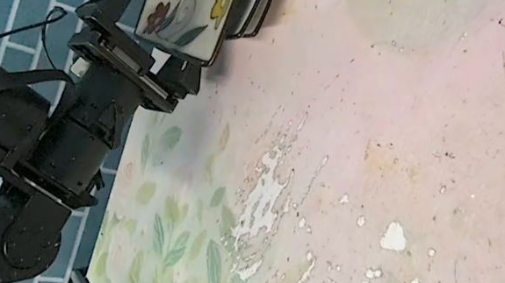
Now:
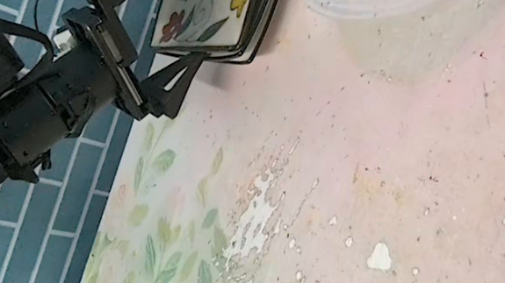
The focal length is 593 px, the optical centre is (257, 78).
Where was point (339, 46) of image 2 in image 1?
[348, 16]
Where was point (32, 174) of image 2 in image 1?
moved
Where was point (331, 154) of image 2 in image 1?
[341, 130]
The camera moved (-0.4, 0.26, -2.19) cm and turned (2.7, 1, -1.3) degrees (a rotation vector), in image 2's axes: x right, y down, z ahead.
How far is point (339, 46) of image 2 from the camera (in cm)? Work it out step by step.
Same point in image 1: (348, 16)
Lens distortion: small
With the camera's turn undone = (348, 16) rotated by (-2.7, -1, 1.3) degrees = (338, 46)
Shift in x = 338 - 339 = -1 px, too small to triangulate
Estimated depth ~ 50.1 cm
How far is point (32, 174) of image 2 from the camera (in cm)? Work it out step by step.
Same point in image 1: it moved, so can't triangulate
Estimated depth ~ 45.9 cm
